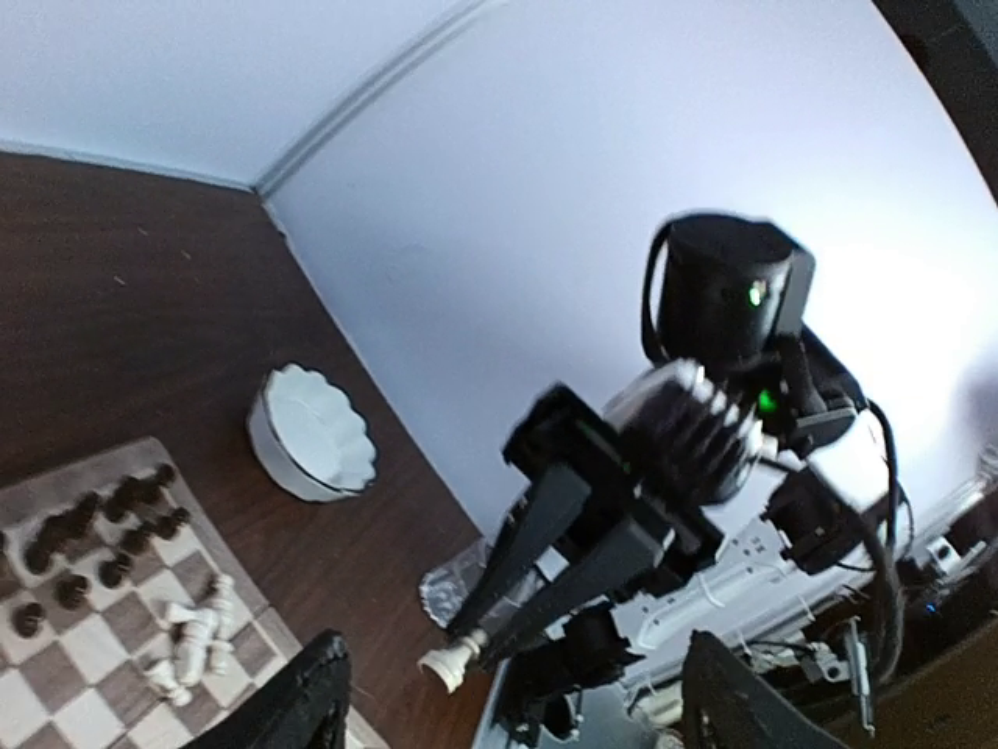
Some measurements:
(1) Along the tool's pointing axis, how far past the tip is the white scalloped bowl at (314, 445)?
[A] 14.2 in [B] 7.0 in [C] 28.8 in
Solution: A
(2) Along the tool's pointing axis, how far past the tip is the white pawn at (161, 674)?
[A] 5.0 in [B] 2.5 in
Solution: B
(3) Along the tool's pointing axis, how far past the tip is the board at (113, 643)?
[A] 2.5 in [B] 8.9 in [C] 4.7 in [D] 16.7 in
Solution: A
